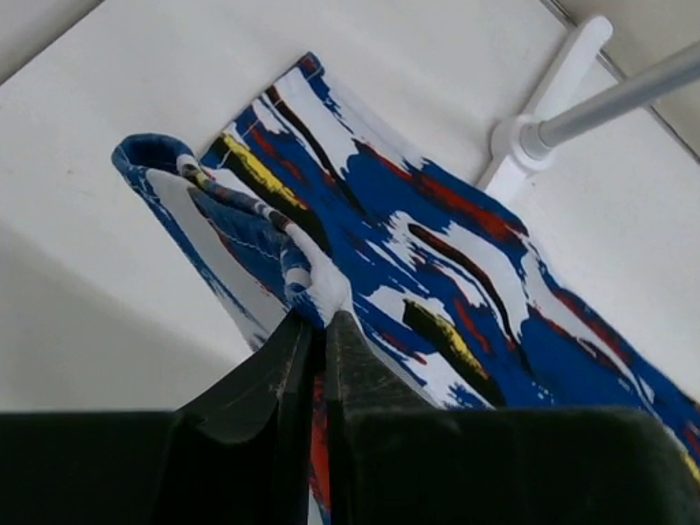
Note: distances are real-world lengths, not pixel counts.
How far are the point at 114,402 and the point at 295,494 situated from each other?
304mm

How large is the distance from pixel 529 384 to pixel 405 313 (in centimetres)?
13.9

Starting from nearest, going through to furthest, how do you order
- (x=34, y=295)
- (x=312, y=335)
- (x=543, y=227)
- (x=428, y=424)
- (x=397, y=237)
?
(x=428, y=424), (x=312, y=335), (x=34, y=295), (x=397, y=237), (x=543, y=227)

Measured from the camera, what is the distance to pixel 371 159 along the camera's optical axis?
17.74 inches

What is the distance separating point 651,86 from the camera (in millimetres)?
379

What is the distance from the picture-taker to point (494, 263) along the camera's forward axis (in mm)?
458

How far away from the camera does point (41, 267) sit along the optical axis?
35.1cm

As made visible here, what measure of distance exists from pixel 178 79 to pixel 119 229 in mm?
125

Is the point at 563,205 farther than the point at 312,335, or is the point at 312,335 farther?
the point at 563,205

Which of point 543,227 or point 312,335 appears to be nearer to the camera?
point 312,335

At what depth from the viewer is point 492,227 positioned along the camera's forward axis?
46.3 centimetres

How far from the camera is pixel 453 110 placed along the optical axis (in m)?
0.50

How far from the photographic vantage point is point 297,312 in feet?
0.44

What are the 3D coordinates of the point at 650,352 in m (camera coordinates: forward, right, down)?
(0.535, 0.300, 0.090)

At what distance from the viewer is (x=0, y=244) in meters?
0.34

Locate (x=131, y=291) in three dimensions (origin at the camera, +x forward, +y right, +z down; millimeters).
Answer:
(369, -151, 20)

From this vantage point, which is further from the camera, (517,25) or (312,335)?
(517,25)

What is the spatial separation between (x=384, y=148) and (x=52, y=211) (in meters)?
0.26

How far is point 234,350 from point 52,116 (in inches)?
8.22

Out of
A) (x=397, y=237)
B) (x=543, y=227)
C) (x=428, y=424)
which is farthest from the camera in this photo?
(x=543, y=227)

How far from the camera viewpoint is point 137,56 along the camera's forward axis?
0.40 metres

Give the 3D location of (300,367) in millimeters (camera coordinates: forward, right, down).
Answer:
(102, -9, 20)

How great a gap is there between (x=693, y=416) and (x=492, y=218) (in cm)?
30.4
